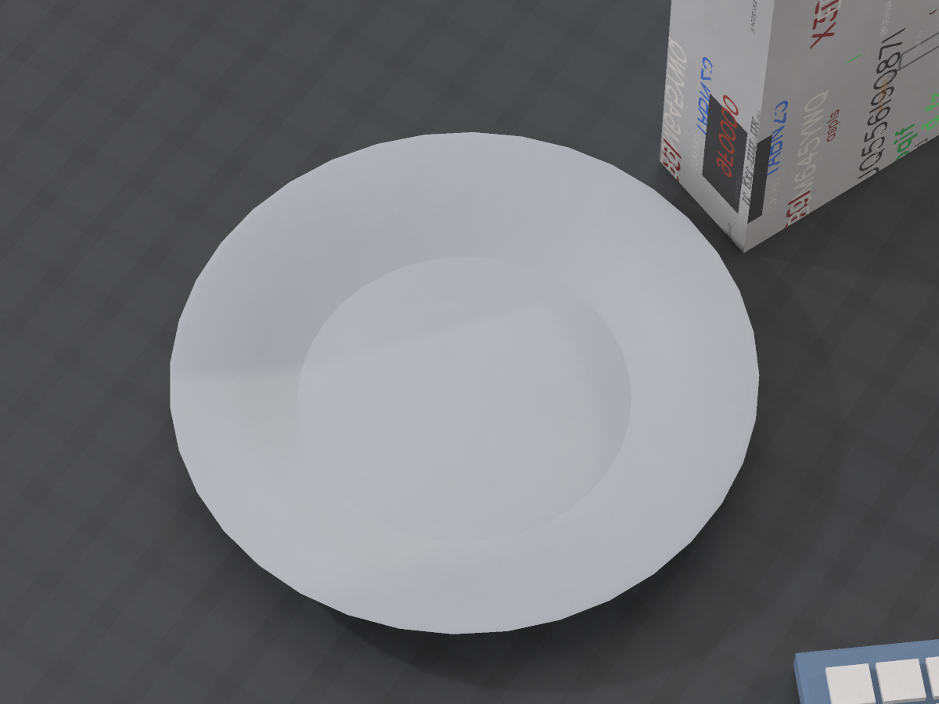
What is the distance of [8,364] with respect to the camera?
1.16m

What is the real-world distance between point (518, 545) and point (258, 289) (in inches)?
6.14

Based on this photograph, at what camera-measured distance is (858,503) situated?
3.659 feet

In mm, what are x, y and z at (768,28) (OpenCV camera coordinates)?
(111, -121, 1055)

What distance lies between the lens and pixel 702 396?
44.30 inches

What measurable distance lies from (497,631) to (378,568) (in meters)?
0.06

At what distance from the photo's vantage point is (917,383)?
1144 mm

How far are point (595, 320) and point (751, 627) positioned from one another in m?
0.15

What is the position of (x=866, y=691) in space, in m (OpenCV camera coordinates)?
(0.148, 0.126, 1.053)

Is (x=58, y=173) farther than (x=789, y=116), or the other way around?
(x=58, y=173)

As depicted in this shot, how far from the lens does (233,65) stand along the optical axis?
4.055 ft

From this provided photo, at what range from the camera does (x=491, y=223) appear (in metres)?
1.18

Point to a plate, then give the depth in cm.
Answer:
(464, 382), 114.3 cm

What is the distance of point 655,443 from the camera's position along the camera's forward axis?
1.12m

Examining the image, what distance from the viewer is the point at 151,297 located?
46.13 inches

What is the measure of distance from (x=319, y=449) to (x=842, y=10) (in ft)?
0.88

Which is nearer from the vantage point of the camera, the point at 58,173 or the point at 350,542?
the point at 350,542
